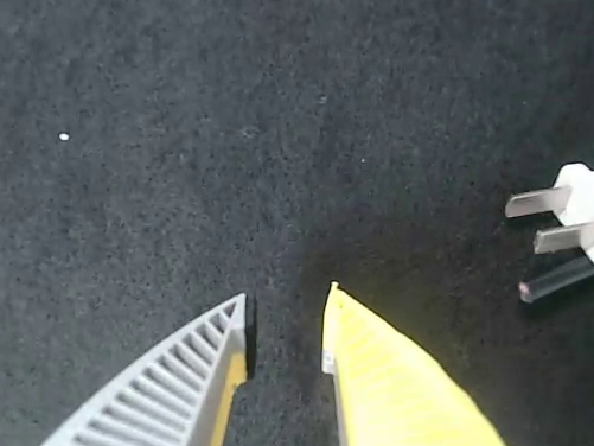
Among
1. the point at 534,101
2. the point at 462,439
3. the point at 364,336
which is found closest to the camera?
the point at 462,439

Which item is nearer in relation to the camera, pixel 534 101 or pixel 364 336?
pixel 364 336

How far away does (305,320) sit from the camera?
0.14m

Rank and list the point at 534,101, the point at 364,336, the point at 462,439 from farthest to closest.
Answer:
the point at 534,101 > the point at 364,336 > the point at 462,439

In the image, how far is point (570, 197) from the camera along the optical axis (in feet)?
0.42

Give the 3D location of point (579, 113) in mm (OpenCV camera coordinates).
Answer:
(69, -27, 135)

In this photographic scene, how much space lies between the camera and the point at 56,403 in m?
0.15

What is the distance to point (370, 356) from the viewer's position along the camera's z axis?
0.11 m

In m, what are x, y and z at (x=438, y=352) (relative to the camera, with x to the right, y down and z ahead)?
(0.037, 0.034, 0.142)

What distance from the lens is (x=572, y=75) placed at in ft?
0.44

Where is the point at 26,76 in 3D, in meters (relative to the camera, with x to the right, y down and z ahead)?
(-0.071, -0.039, 0.141)

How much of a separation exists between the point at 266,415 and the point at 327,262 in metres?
0.04

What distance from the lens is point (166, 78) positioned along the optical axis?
0.14 metres

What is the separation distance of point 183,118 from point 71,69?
0.03 m

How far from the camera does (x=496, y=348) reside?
0.14 metres

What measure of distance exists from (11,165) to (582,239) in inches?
5.65

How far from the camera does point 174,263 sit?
0.14 m

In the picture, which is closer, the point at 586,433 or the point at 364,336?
the point at 364,336

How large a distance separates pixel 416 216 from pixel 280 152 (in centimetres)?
3.9

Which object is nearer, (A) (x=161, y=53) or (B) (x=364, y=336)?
(B) (x=364, y=336)

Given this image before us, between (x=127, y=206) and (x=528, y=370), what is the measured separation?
4.45 inches

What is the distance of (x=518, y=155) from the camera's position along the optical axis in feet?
0.45
